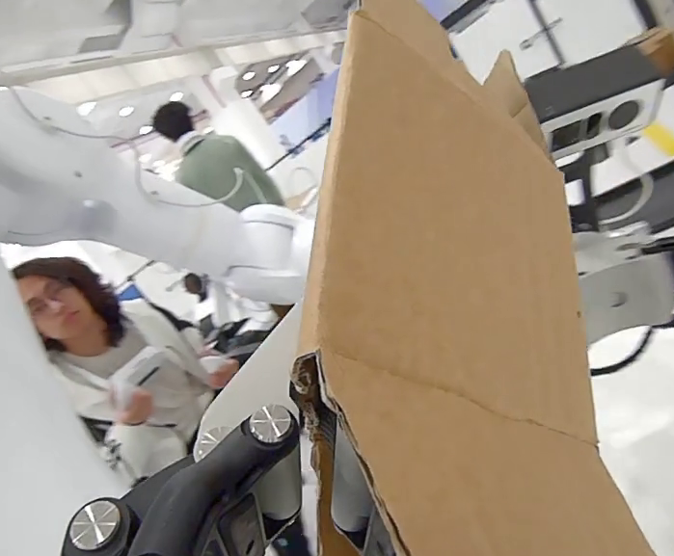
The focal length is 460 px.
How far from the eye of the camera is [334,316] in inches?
3.35

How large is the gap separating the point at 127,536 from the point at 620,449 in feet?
1.346

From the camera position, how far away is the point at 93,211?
0.412 metres

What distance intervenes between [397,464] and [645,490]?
361 millimetres

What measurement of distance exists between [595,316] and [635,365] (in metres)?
0.248

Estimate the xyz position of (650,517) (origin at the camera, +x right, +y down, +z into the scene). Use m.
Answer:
(0.220, 0.170, 0.310)

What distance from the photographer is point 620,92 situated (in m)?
0.213

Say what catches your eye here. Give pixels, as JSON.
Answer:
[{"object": "carton", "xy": [451, 335]}]

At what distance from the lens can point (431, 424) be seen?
80 millimetres

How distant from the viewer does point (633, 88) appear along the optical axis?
0.212 metres

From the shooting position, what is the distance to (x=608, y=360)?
452 millimetres

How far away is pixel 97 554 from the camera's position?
67 mm

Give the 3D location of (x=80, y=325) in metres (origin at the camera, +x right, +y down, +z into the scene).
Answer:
(-0.607, 0.111, 1.060)

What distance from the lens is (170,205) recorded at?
44.0 cm
